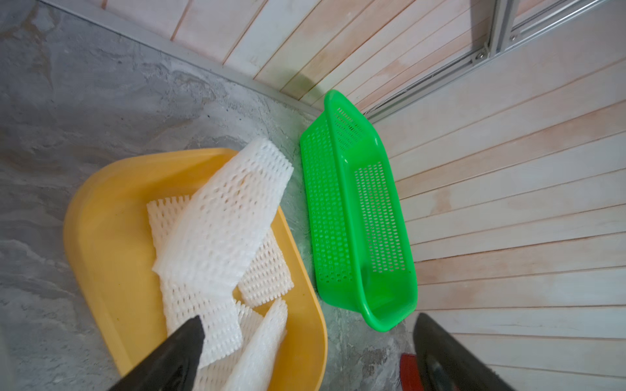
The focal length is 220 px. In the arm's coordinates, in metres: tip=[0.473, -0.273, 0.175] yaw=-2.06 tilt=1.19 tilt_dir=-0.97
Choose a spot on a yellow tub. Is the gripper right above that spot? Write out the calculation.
Yellow tub: at (107, 238)
Going straight down, the gripper lands at: (168, 326)
Offset right in the image ≈ -0.061 m
Offset up in the image ≈ 0.056 m
Image right, in the arm's axes = (cos(yaw), sin(yaw)) = (cos(-2.06), sin(-2.06)) = (-0.470, -0.883)
Image up, in the arm's axes = (-sin(yaw), cos(yaw)) = (0.883, -0.470)
Move = offset right × image right + offset up × image up = -0.061 × (-0.470, -0.883) + 0.056 × (0.883, -0.470) = (0.078, 0.028) m
Target = tip + move = (0.473, -0.273) + (0.078, 0.028) = (0.551, -0.245) m
Length of the move = √(0.078² + 0.028²) = 0.083 m
Lined up (within 0.02 m)? 0.083 ≥ 0.02, so no
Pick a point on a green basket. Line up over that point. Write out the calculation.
Green basket: at (359, 287)
Going straight down, the gripper lands at: (168, 326)
Offset right in the image ≈ 0.177 m
Offset up in the image ≈ 0.041 m
Image right, in the arm's axes = (cos(yaw), sin(yaw)) = (cos(-2.06), sin(-2.06)) = (-0.470, -0.883)
Image up, in the arm's axes = (-sin(yaw), cos(yaw)) = (0.883, -0.470)
Move = offset right × image right + offset up × image up = 0.177 × (-0.470, -0.883) + 0.041 × (0.883, -0.470) = (-0.047, -0.176) m
Target = tip + move = (0.473, -0.273) + (-0.047, -0.176) = (0.426, -0.449) m
Length of the move = √((-0.047)² + (-0.176)²) = 0.182 m
Lined up already (within 0.02 m)? 0.182 ≥ 0.02, so no
